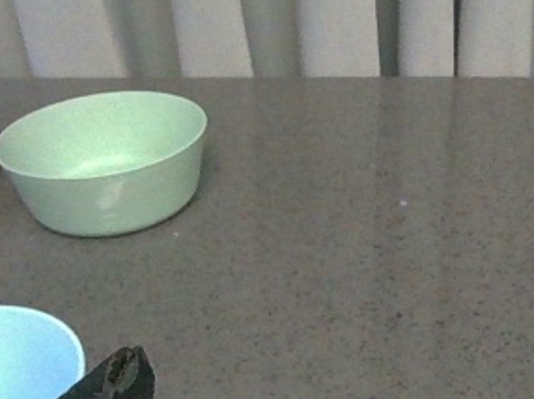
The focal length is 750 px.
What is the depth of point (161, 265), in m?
0.39
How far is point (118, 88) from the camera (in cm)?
62.6
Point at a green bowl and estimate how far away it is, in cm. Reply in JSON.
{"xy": [68, 159], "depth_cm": 47.3}
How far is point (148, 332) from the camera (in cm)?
34.4
